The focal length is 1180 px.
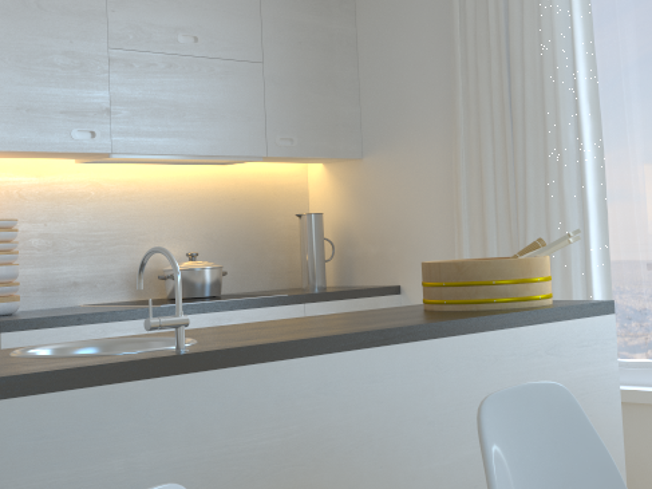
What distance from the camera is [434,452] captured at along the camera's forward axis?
9.48ft

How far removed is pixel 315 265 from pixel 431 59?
1110mm

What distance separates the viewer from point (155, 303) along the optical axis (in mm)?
4759

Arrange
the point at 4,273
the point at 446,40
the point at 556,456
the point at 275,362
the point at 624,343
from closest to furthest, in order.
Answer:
1. the point at 556,456
2. the point at 275,362
3. the point at 4,273
4. the point at 624,343
5. the point at 446,40

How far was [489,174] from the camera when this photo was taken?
4960 mm

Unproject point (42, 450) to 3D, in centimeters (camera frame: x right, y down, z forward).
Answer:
(-51, 36, 217)

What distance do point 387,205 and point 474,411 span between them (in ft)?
8.46

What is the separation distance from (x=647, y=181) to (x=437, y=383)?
206 cm

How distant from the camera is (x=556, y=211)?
4706mm

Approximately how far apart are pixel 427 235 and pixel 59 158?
165 cm

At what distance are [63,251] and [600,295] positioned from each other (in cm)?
218

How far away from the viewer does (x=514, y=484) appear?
6.36 ft

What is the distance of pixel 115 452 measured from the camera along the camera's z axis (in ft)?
7.45

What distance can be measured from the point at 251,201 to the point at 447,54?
118cm

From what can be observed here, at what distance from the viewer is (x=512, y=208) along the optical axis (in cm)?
487

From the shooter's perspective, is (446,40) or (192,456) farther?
(446,40)

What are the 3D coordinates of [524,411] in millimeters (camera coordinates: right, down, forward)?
(332, 279, 2007)

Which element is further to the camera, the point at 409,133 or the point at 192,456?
the point at 409,133

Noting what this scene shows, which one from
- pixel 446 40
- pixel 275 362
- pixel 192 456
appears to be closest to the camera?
pixel 192 456

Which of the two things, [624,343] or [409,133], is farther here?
[409,133]

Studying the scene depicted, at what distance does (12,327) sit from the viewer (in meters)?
4.12

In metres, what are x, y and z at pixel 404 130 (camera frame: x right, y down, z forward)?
(0.36, -0.52, 5.41)

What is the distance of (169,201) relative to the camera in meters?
5.31
